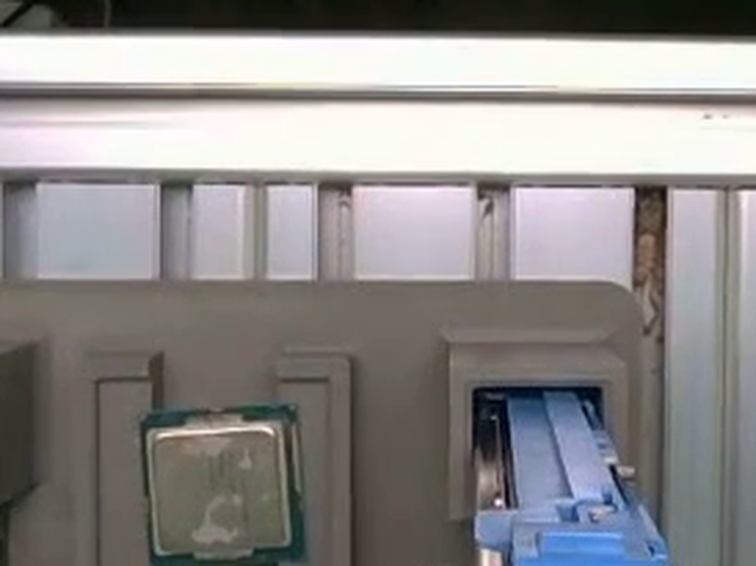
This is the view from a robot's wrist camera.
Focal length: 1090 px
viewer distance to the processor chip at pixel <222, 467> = 10 in
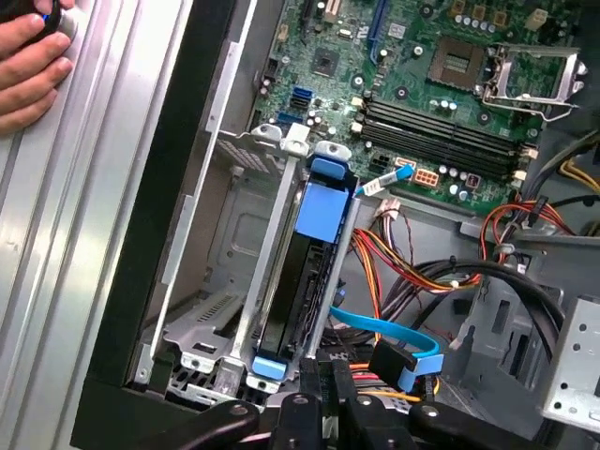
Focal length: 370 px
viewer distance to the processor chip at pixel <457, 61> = 13 in
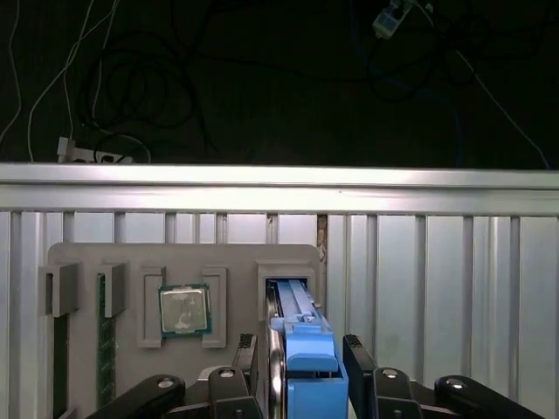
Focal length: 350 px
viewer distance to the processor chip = 10 in
